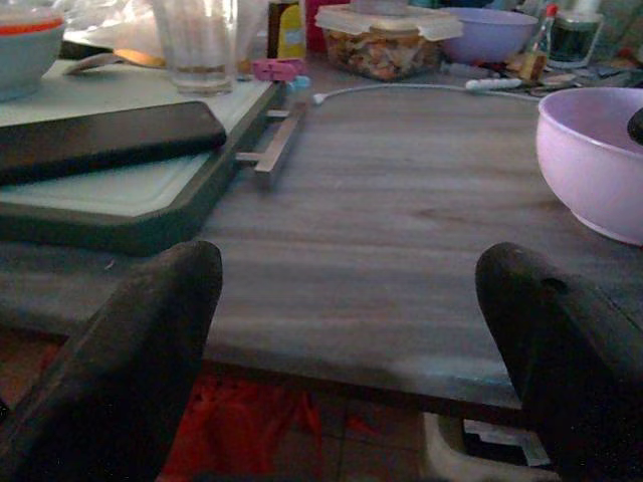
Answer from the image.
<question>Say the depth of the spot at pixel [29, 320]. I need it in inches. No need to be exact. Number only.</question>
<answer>6</answer>
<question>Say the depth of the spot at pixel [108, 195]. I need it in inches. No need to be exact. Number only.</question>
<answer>8</answer>
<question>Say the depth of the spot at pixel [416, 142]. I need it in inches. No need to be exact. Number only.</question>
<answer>13</answer>
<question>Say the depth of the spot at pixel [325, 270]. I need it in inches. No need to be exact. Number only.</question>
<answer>8</answer>
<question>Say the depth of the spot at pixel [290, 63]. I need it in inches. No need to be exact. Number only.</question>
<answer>15</answer>
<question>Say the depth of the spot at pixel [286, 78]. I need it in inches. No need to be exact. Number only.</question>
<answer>15</answer>
